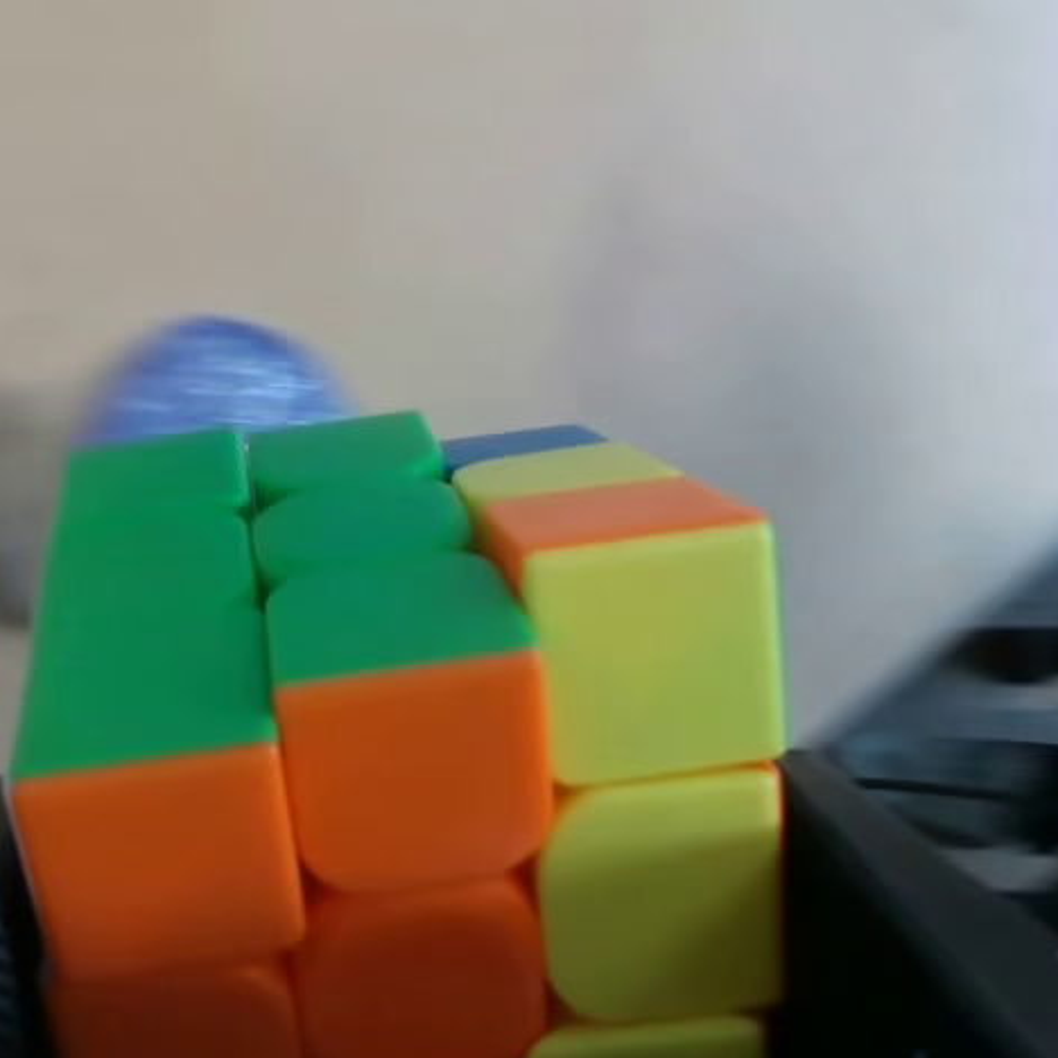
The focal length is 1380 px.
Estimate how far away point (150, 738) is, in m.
0.099
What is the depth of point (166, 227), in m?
0.401
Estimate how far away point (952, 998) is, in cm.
8.7
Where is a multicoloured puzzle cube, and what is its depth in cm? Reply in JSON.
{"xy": [396, 792], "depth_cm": 10.3}
